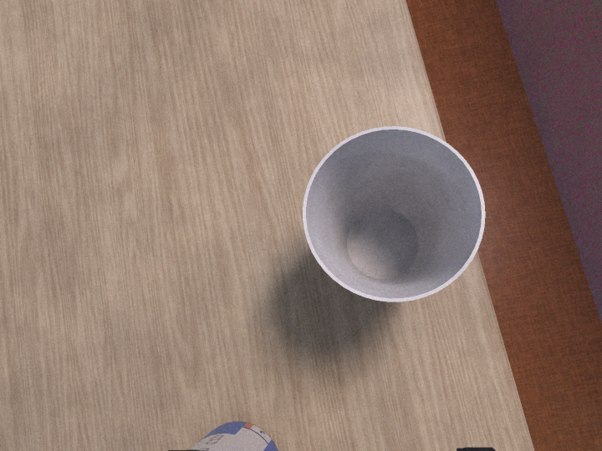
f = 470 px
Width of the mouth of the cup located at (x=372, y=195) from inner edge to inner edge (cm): 7
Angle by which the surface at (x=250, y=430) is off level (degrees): 90
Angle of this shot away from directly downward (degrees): 13
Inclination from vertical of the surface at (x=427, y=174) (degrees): 7
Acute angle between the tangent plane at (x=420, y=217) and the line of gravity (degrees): 10
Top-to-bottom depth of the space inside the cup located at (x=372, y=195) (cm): 10
